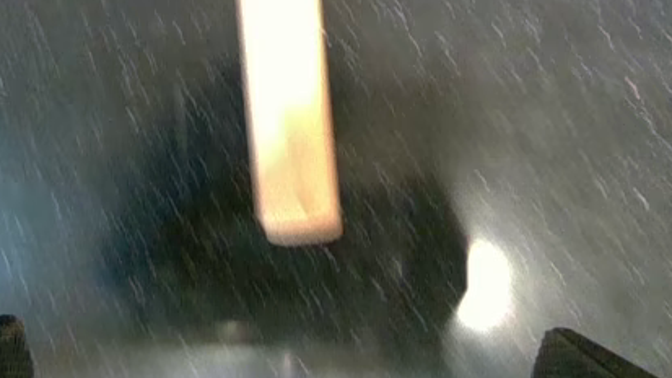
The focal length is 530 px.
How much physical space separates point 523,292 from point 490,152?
36mm

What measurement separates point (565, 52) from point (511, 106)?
1.7 cm

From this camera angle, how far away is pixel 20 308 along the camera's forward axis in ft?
0.414

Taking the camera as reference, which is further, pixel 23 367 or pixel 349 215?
pixel 349 215

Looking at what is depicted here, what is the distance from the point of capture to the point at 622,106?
0.135 metres

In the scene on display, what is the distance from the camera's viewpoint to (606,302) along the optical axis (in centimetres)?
14.0

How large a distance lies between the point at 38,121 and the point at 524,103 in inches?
4.60

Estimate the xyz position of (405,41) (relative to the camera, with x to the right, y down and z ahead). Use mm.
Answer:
(16, -35, 128)

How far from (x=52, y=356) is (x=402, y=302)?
8.8 centimetres

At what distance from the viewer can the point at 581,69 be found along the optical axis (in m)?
0.131

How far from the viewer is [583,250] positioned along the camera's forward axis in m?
0.138

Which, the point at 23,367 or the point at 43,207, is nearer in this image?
the point at 23,367

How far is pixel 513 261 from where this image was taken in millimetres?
137

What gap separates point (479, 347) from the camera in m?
0.138

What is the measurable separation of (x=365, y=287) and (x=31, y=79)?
9.6cm

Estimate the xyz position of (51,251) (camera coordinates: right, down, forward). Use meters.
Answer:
(-0.070, 0.016, 0.126)

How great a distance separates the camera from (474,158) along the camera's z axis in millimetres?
132

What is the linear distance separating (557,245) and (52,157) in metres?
0.126

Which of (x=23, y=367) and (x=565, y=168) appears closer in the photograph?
(x=23, y=367)

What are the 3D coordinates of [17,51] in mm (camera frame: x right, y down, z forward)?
(-77, -33, 120)

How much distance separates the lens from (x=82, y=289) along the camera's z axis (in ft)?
0.417
